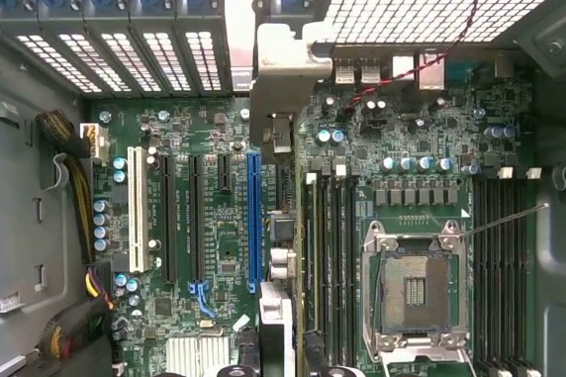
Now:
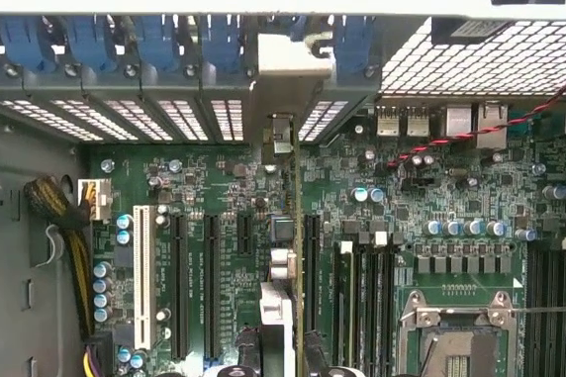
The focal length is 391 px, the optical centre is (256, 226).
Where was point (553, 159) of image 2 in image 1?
[492, 105]
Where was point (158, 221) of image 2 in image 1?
[149, 161]
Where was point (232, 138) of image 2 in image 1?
[210, 84]
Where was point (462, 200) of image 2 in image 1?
[414, 141]
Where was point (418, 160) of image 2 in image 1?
[372, 105]
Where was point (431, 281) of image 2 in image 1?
[389, 212]
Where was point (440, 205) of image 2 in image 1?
[395, 145]
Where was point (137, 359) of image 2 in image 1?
[132, 283]
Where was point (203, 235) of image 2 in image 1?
[188, 175]
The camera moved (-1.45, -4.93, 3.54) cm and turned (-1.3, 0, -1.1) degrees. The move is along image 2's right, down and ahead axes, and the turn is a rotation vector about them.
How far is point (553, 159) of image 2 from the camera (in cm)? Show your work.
In image 1: (492, 105)
Lens distortion: small
Corrected for the turn = (492, 105) rotated by (1.3, 0, 1.1) degrees = (496, 100)
Parallax in y = 100 − 159 = -59 px
Pixels from centre = 100 − 226 = -126 px
Depth = (focal length × move down − pixels from centre × move ahead) ÷ parallax = (391 × (-4.93) − (-126) × 3.54) ÷ (-59) = (-1927.63 − (-446.04)) ÷ (-59) = -1481.59 ÷ (-59) = 25.1 cm
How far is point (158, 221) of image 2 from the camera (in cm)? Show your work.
In image 1: (149, 161)
Lens distortion: small
Corrected for the turn = (149, 161) rotated by (1.3, 0, 1.1) degrees = (150, 150)
Parallax in y = 150 − 221 = -71 px
Pixels from centre = 150 − 226 = -76 px
Depth = (focal length × move down − pixels from centre × move ahead) ÷ parallax = (391 × (-4.93) − (-76) × 3.54) ÷ (-71) = (-1927.63 − (-269.04)) ÷ (-71) = -1658.59 ÷ (-71) = 23.4 cm
